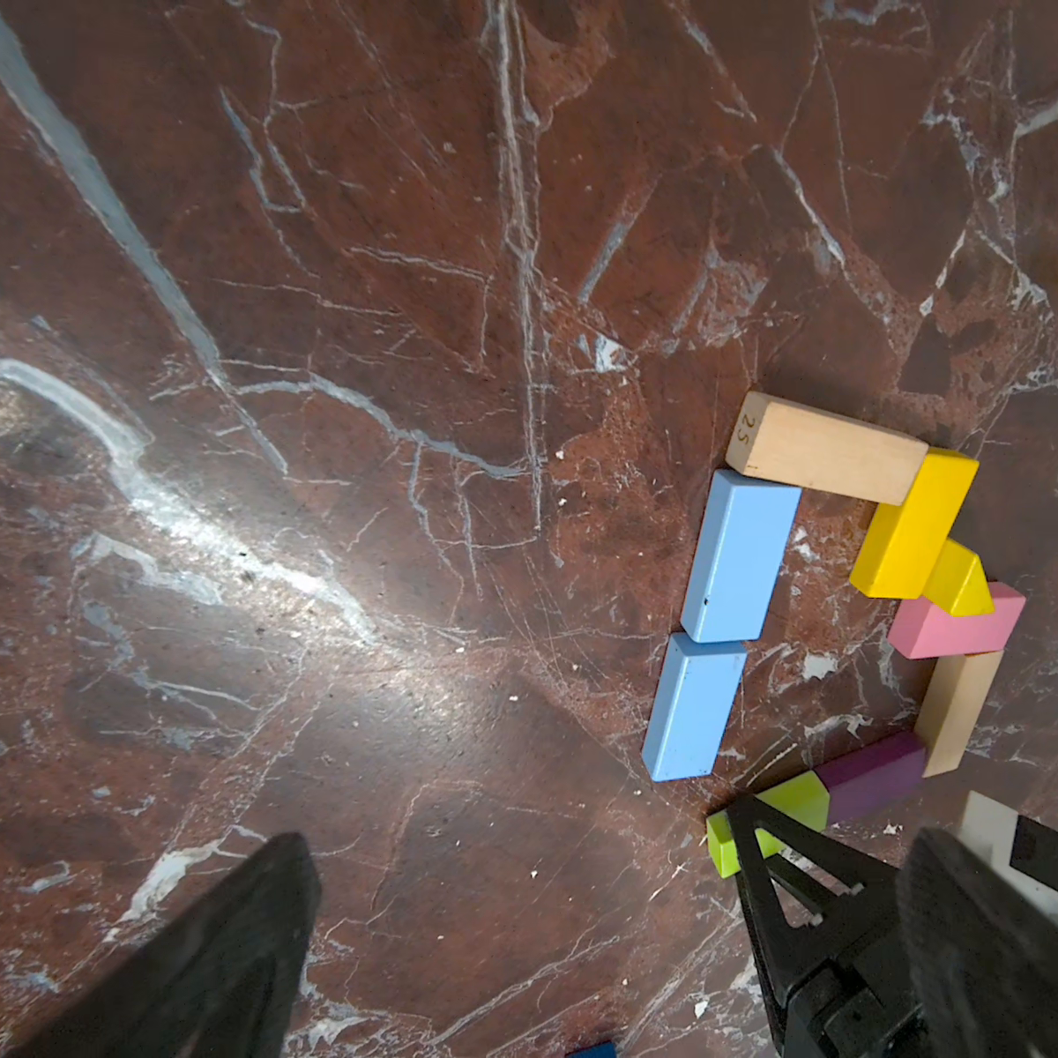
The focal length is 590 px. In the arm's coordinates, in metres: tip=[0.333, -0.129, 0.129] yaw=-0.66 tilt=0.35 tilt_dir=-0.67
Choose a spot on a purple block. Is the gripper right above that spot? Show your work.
Purple block: at (874, 777)
Going straight down, the gripper lands at: (484, 528)
Gap right in the picture ≈ 0.179 m
Gap up in the picture ≈ -0.157 m
Picture right, in the arm's axes = (cos(yaw), sin(yaw)) = (cos(-0.66), sin(-0.66)) = (0.790, -0.613)
Picture up, in the arm's axes = (-sin(yaw), cos(yaw)) = (0.613, 0.790)
Move = gap right × picture right + gap up × picture up = 0.179 × (0.790, -0.613) + (-0.157) × (0.613, 0.790) = (0.045, -0.234) m
Target = tip + move = (0.333, -0.129) + (0.045, -0.234) = (0.378, -0.363) m
Distance to move = √(0.045² + (-0.234)²) = 0.238 m
Lined up (within 0.02 m)? 0.238 ≥ 0.02, so no
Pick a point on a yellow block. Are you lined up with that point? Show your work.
Yellow block: at (909, 531)
Going straight down, the gripper lands at: (484, 528)
Gap right in the picture ≈ 0.164 m
Gap up in the picture ≈ -0.022 m
Picture right, in the arm's axes = (cos(yaw), sin(yaw)) = (cos(-0.66), sin(-0.66)) = (0.790, -0.613)
Picture up, in the arm's axes = (-sin(yaw), cos(yaw)) = (0.613, 0.790)
Move = gap right × picture right + gap up × picture up = 0.164 × (0.790, -0.613) + (-0.022) × (0.613, 0.790) = (0.116, -0.118) m
Target = tip + move = (0.333, -0.129) + (0.116, -0.118) = (0.449, -0.247) m
Distance to move = √(0.116² + (-0.118)²) = 0.165 m
Lined up (within 0.02 m)? 0.165 ≥ 0.02, so no
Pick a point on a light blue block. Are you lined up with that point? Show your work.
Light blue block: at (750, 509)
Going straight down, the gripper lands at: (484, 528)
Gap right in the picture ≈ 0.090 m
Gap up in the picture ≈ -0.001 m
Picture right, in the arm's axes = (cos(yaw), sin(yaw)) = (cos(-0.66), sin(-0.66)) = (0.790, -0.613)
Picture up, in the arm's axes = (-sin(yaw), cos(yaw)) = (0.613, 0.790)
Move = gap right × picture right + gap up × picture up = 0.090 × (0.790, -0.613) + (-0.001) × (0.613, 0.790) = (0.070, -0.056) m
Target = tip + move = (0.333, -0.129) + (0.070, -0.056) = (0.403, -0.185) m
Distance to move = √(0.070² + (-0.056)²) = 0.090 m
Lined up (within 0.02 m)? 0.090 ≥ 0.02, so no
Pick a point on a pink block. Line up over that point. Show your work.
Pink block: at (927, 633)
Going straight down, the gripper lands at: (484, 528)
Gap right in the picture ≈ 0.187 m
Gap up in the picture ≈ -0.074 m
Picture right, in the arm's axes = (cos(yaw), sin(yaw)) = (cos(-0.66), sin(-0.66)) = (0.790, -0.613)
Picture up, in the arm's axes = (-sin(yaw), cos(yaw)) = (0.613, 0.790)
Move = gap right × picture right + gap up × picture up = 0.187 × (0.790, -0.613) + (-0.074) × (0.613, 0.790) = (0.102, -0.173) m
Target = tip + move = (0.333, -0.129) + (0.102, -0.173) = (0.435, -0.302) m
Distance to move = √(0.102² + (-0.173)²) = 0.201 m
Already lined up (within 0.02 m)? 0.201 ≥ 0.02, so no
